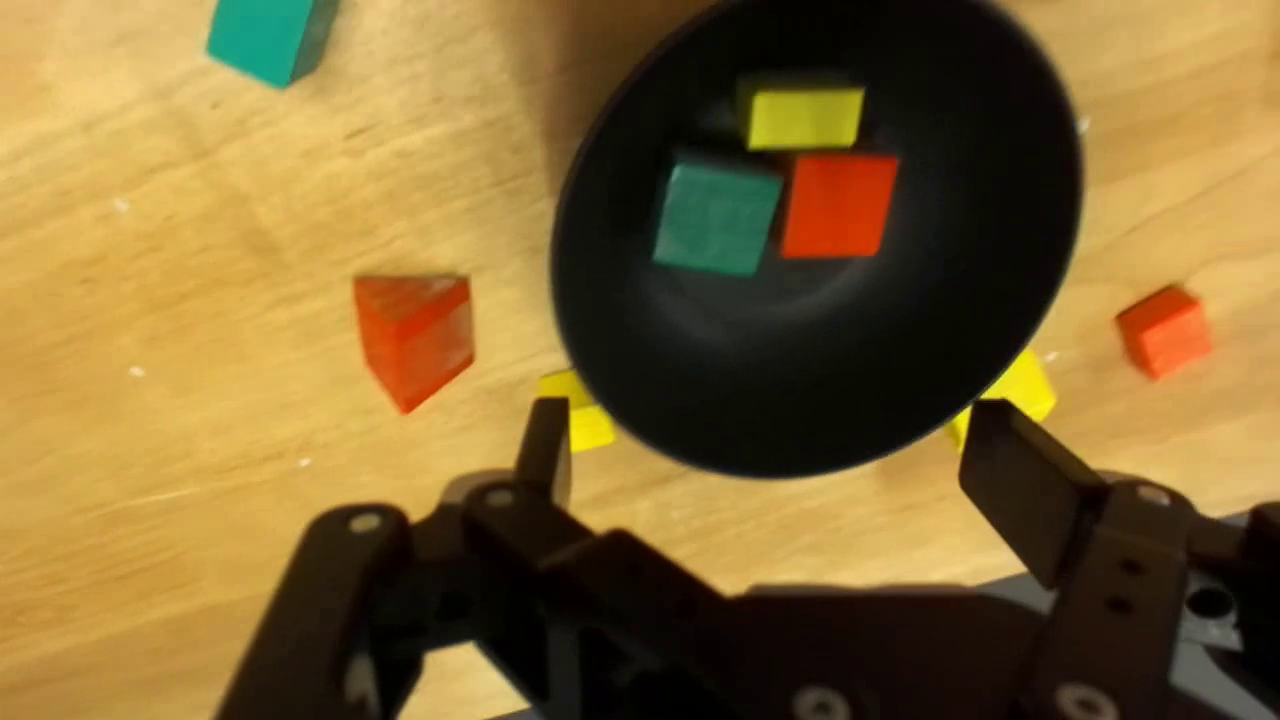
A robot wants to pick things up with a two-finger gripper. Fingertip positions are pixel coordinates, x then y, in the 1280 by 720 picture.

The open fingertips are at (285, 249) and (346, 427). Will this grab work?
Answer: No

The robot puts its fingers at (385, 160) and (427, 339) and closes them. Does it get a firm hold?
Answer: No

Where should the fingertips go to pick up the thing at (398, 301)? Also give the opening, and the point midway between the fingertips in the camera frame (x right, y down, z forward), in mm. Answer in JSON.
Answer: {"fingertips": [[336, 247], [477, 409]], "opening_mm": 89, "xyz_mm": [-94, -12, 298]}

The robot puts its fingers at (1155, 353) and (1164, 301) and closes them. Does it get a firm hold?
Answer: No

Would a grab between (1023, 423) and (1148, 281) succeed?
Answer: No

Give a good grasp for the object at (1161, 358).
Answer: [[1102, 356], [1213, 299]]

